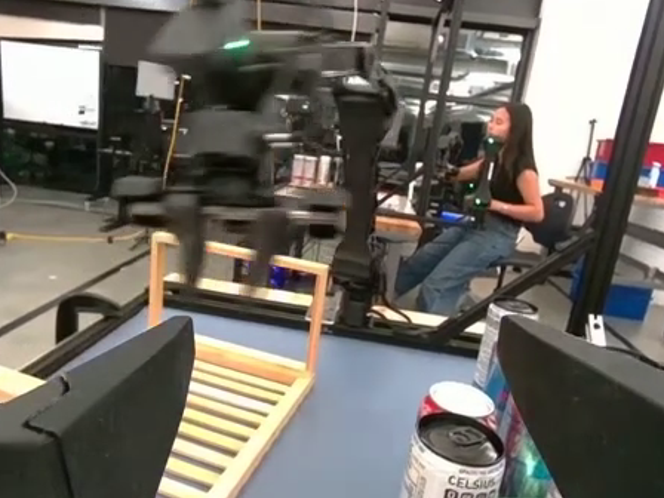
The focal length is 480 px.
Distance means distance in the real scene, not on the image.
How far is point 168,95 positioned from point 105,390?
11.433 feet

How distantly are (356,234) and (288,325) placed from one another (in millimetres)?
192

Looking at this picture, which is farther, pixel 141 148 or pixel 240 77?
pixel 141 148

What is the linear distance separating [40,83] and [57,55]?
216 millimetres

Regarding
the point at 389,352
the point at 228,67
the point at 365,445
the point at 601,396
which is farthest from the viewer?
the point at 389,352

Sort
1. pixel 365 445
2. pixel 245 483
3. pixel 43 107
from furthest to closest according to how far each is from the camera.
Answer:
pixel 43 107 > pixel 365 445 > pixel 245 483

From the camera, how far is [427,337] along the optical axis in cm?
80.4

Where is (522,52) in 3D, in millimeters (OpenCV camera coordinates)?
(1345, -1395, 3489)

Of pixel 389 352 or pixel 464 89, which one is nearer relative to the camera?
pixel 389 352

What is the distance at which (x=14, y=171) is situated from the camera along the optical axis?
363.9 centimetres

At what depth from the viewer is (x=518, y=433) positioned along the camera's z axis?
418 mm

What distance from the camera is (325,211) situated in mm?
385

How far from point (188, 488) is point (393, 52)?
10.875ft

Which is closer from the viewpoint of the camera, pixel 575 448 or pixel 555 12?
pixel 575 448

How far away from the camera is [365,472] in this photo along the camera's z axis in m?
0.497

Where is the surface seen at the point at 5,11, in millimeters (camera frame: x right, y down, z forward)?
(-2108, -1535, 2950)

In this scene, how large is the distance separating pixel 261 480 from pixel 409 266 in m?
1.857

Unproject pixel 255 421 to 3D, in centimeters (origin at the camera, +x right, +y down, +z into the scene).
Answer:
(-8.7, 19.6, 53.9)

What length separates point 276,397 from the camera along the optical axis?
0.592 m

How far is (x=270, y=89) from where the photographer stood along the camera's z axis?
40.6cm

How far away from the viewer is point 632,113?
0.651 m

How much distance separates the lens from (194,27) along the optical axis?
0.384 m

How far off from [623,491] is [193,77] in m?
0.379
